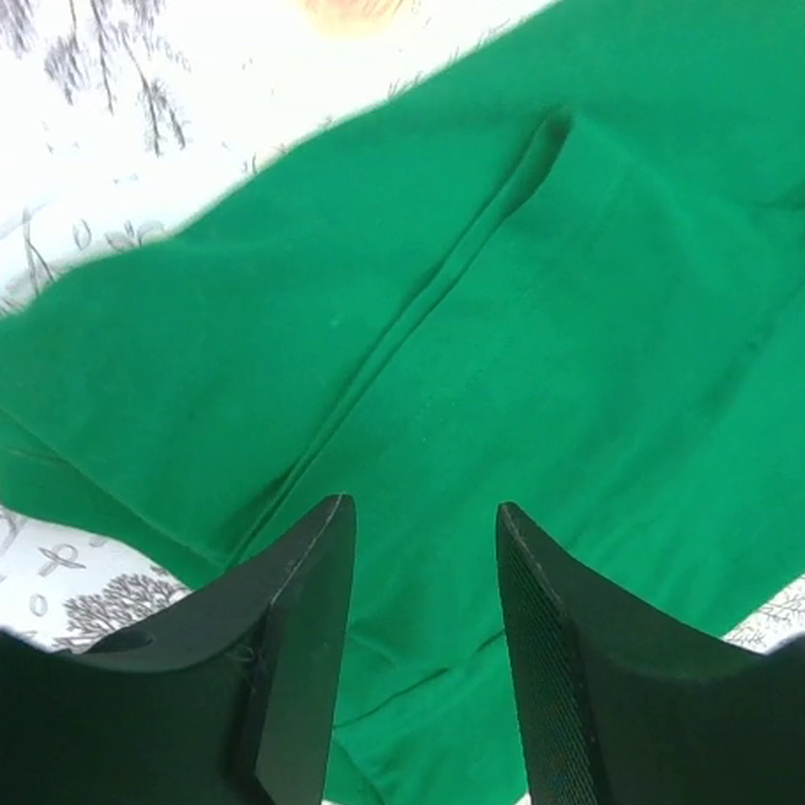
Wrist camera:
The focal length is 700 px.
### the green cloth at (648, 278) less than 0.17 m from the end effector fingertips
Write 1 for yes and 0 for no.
1

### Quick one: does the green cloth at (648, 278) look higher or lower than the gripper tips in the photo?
higher

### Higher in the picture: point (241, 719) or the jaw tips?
the jaw tips

